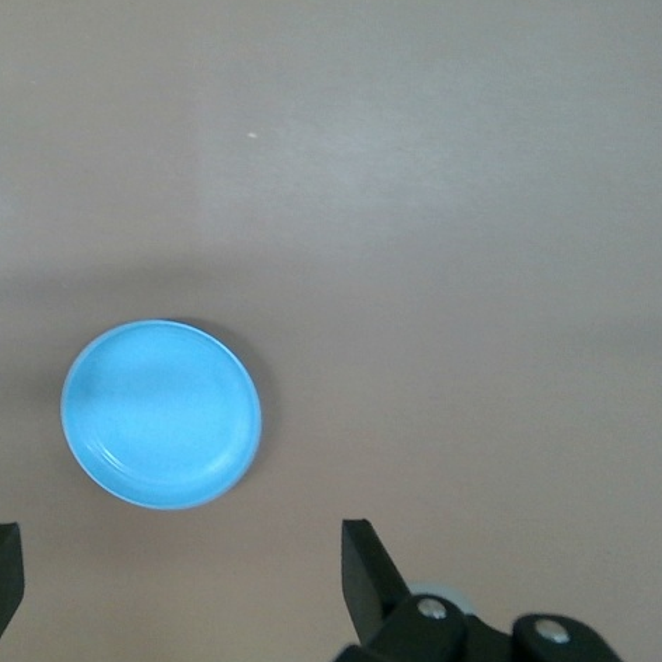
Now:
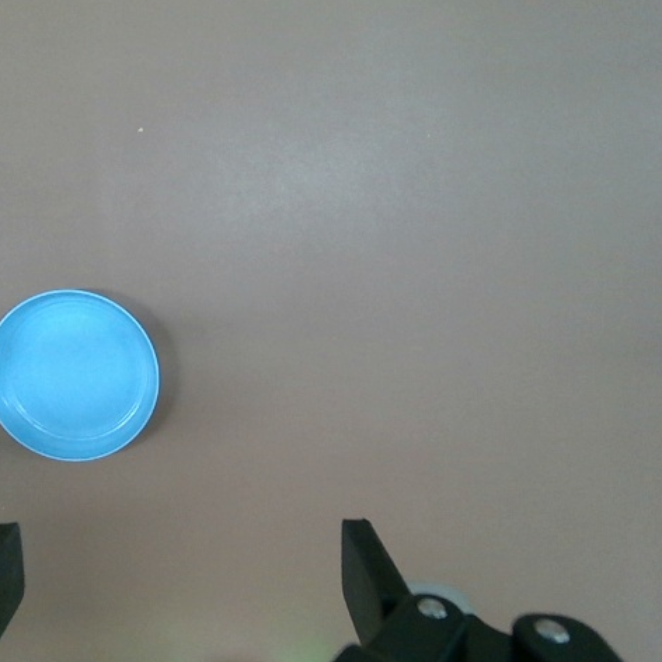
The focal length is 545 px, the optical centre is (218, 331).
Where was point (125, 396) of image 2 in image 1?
[218, 439]
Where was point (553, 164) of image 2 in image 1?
out of view
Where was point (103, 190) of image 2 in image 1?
[204, 204]
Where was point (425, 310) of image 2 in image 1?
[582, 359]
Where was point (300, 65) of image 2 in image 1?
[453, 57]
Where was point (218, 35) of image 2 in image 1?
[352, 20]
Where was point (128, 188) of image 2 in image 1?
[233, 203]
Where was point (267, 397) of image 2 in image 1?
[381, 449]
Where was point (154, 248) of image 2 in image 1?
[261, 274]
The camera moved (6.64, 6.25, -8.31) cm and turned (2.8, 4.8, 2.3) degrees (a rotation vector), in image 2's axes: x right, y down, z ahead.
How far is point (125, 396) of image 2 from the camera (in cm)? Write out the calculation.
Match in image 1: (218, 439)
Lens distortion: small
Corrected for the turn = (218, 439) rotated by (-2.8, -4.8, -2.3) degrees = (177, 468)
Shift in y = 468 − 396 = 72 px
Pixels from centre = 468 − 331 = 137 px
Depth = (focal length × move down − pixels from centre × move ahead) ÷ shift = (545 × 6.25 − 137 × (-8.31)) ÷ 72 = (3406.25 − (-1138.47)) ÷ 72 = 4544.72 ÷ 72 = 63.1 cm
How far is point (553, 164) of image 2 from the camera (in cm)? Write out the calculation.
Match in image 1: out of view, so can't triangulate
Estimated depth ≈ 59.3 cm
